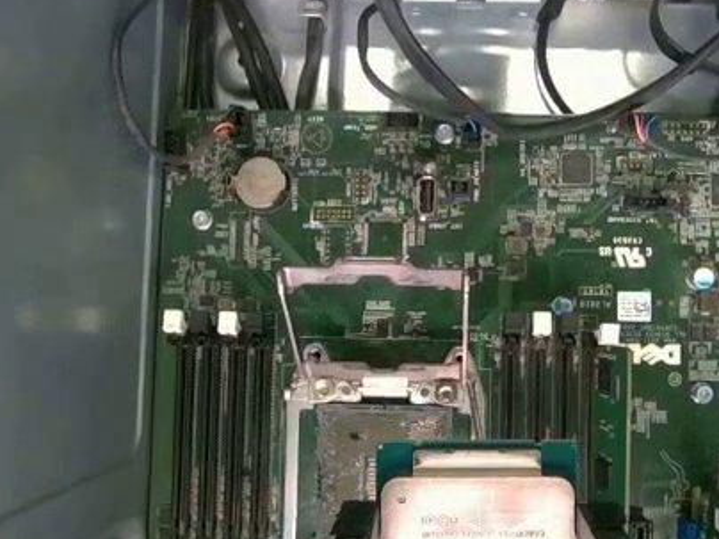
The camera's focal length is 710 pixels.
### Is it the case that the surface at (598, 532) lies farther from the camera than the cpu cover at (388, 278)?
no

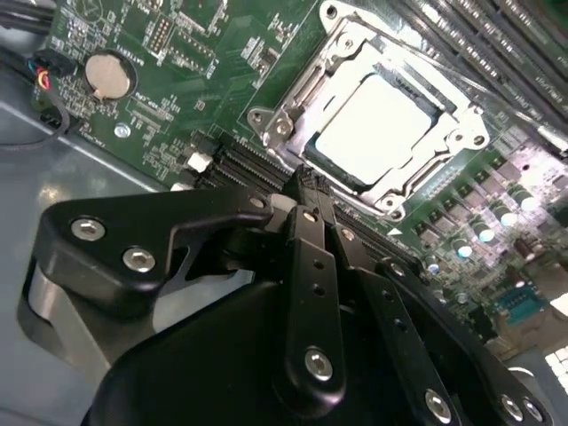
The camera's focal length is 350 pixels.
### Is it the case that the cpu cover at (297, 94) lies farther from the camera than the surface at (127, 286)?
yes

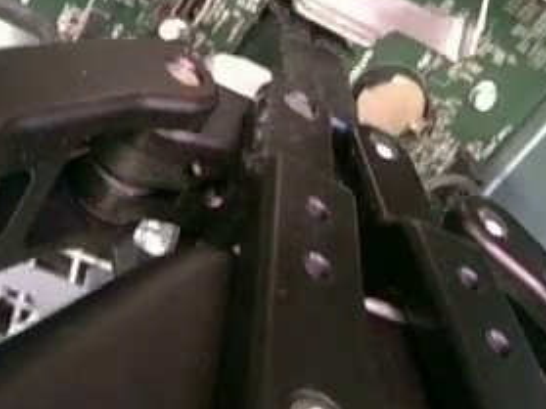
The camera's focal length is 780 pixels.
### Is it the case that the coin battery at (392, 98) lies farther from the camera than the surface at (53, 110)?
yes

